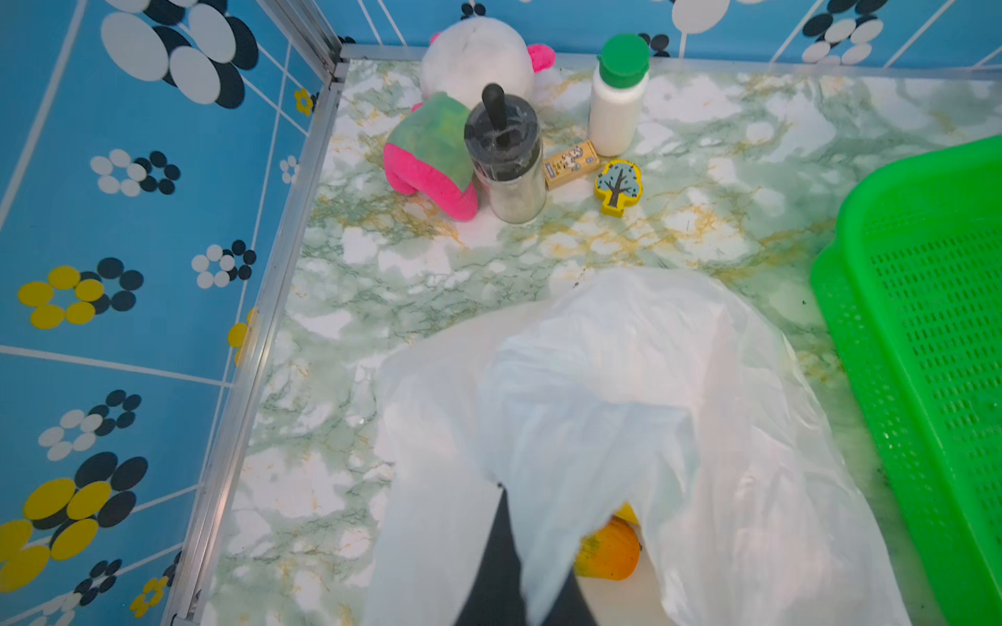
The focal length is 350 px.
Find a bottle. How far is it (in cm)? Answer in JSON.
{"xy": [621, 79], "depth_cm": 29.5}
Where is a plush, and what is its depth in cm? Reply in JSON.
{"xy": [478, 53], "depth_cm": 33.8}
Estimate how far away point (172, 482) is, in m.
0.38
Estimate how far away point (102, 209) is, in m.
0.30
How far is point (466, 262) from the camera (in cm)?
38.2
